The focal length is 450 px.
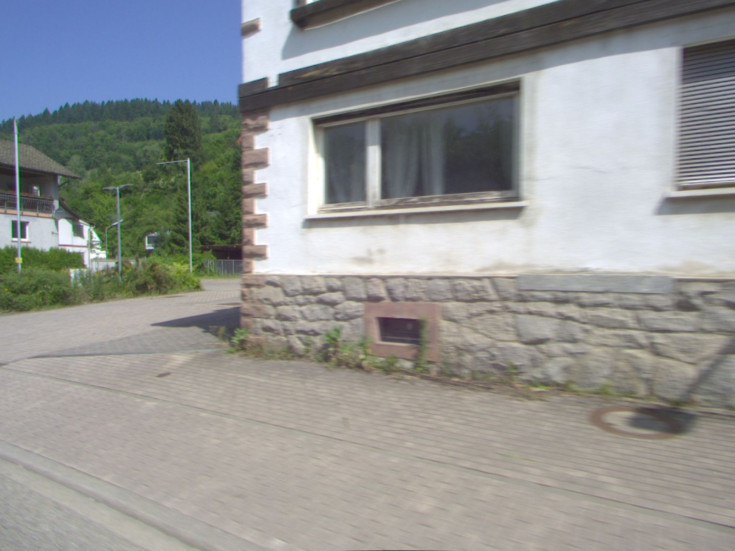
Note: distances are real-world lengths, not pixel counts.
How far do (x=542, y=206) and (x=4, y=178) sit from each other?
138 feet

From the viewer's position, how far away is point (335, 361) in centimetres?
619

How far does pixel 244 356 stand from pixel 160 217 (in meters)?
84.0

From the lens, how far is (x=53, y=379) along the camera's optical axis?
6.70 meters

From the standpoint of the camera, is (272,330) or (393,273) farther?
(272,330)

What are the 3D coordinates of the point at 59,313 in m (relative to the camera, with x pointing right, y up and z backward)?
(-9.97, -1.21, -15.30)

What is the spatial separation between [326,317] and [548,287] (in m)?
3.00

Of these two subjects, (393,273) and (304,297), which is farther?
(304,297)

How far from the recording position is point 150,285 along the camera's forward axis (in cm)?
2185

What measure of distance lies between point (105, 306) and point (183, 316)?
6.14m

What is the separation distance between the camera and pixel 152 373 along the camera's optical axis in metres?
6.52

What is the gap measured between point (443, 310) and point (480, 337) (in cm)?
54

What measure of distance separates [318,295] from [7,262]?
29.7 metres

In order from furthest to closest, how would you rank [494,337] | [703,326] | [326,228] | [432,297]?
1. [326,228]
2. [432,297]
3. [494,337]
4. [703,326]

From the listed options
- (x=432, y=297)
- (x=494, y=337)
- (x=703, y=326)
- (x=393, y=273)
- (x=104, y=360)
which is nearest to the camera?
(x=703, y=326)

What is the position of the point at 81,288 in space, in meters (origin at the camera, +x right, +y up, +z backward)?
(-11.88, -0.53, -19.57)

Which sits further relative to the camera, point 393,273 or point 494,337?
point 393,273

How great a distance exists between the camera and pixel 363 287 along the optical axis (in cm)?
601

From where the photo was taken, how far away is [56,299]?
1832 cm

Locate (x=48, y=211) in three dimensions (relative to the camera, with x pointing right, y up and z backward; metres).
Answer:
(-23.40, 4.51, -34.86)

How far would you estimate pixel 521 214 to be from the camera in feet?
16.3

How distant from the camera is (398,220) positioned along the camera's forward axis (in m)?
5.79

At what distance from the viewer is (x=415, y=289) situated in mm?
5591
